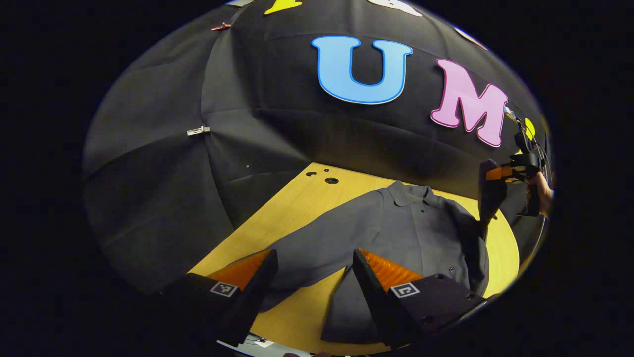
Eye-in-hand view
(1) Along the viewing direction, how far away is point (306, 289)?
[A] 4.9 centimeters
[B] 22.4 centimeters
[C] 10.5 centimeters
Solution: [B] 22.4 centimeters
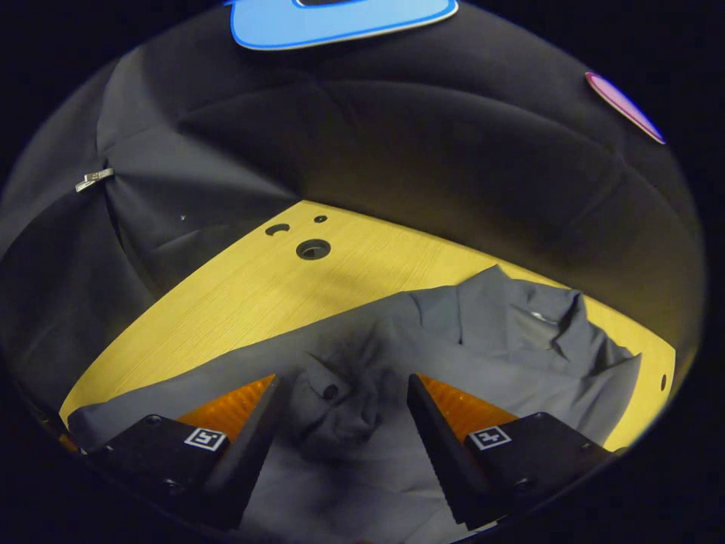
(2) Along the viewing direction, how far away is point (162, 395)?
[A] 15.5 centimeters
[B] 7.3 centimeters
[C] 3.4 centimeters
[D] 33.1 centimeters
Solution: [A] 15.5 centimeters
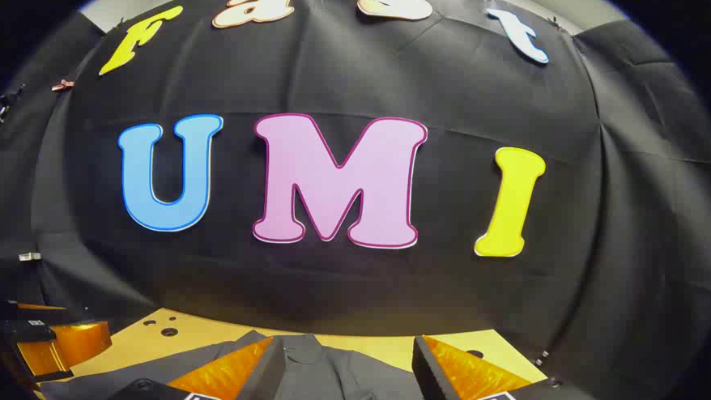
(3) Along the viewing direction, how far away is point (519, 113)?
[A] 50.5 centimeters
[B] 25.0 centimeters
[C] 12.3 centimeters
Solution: [A] 50.5 centimeters
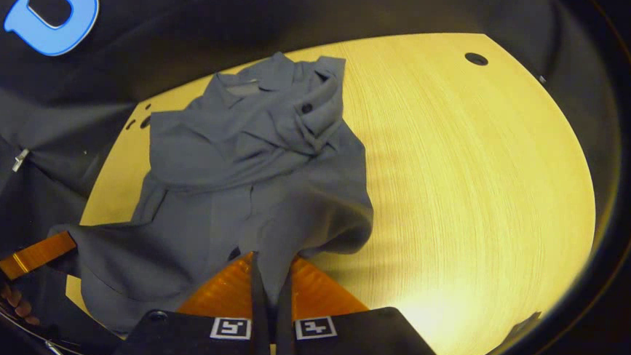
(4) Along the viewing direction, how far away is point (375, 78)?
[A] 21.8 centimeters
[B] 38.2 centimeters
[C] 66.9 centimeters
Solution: [B] 38.2 centimeters
